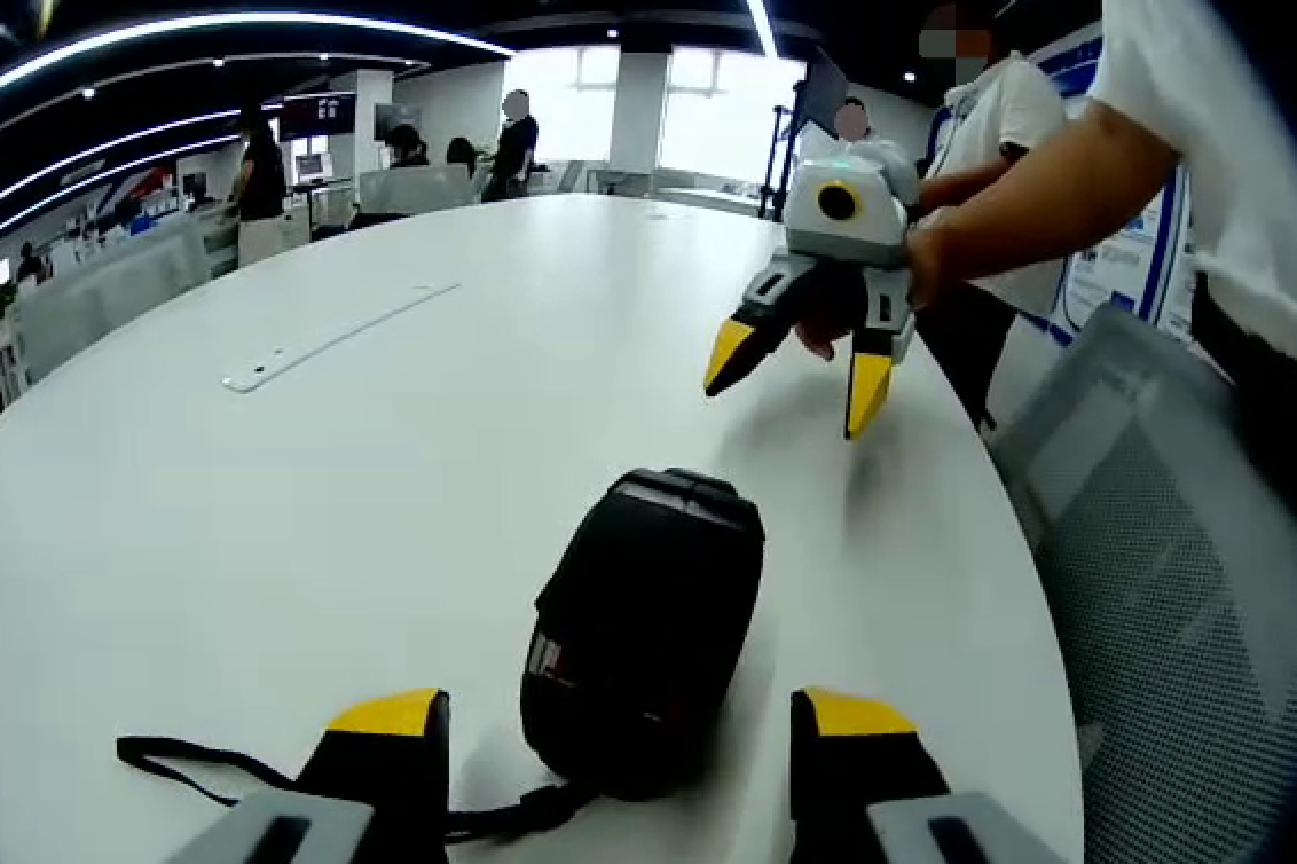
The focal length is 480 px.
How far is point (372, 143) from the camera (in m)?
3.125
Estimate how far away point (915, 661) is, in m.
0.174
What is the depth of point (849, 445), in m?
0.312
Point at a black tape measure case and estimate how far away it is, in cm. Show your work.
Position in the image: (645, 606)
Edge pixels: (539, 596), (737, 662)
Size in pixels = √((737 − 539)² + (662 − 596)²) = 209 px
Physical size ≈ 4.2 cm
Distance from the camera = focal length × physical size ÷ size in pixels = 480 × 4.2 ÷ 209 = 9.6 cm
